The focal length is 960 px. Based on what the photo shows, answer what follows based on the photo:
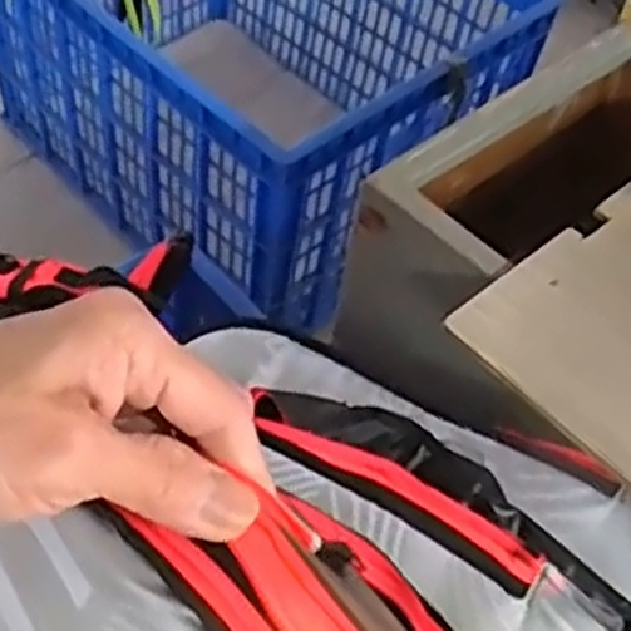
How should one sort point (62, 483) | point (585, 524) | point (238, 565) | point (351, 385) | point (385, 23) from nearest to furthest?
point (62, 483)
point (238, 565)
point (585, 524)
point (351, 385)
point (385, 23)

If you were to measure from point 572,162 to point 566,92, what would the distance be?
229 millimetres

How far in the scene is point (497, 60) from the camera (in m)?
1.48

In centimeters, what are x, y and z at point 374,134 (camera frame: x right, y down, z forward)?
(8.3, -25.6, 135.9)

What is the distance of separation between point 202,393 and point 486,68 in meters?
1.31

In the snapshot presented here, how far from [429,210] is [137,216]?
0.93 meters

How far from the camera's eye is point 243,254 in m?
1.48

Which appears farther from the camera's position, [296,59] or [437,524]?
[296,59]

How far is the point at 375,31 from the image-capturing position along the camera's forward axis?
1.85m

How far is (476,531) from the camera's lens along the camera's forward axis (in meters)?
0.61

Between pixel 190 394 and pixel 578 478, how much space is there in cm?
54.2

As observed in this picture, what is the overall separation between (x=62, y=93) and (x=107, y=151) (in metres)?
0.18

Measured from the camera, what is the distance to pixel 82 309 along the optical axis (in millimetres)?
248

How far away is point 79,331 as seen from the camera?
0.24m

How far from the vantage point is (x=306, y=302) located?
162.2cm

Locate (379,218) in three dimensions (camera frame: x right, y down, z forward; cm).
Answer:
(5.8, -8.8, 88.2)

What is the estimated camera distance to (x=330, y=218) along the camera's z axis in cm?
144.4

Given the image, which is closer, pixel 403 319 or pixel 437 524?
pixel 437 524

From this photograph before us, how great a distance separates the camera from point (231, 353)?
878mm

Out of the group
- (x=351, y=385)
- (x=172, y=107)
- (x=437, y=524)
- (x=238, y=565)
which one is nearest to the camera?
(x=238, y=565)

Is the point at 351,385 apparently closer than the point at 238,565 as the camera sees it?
No

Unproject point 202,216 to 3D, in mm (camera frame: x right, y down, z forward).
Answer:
(-174, -153, 1473)

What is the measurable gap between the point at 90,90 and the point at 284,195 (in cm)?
49.7
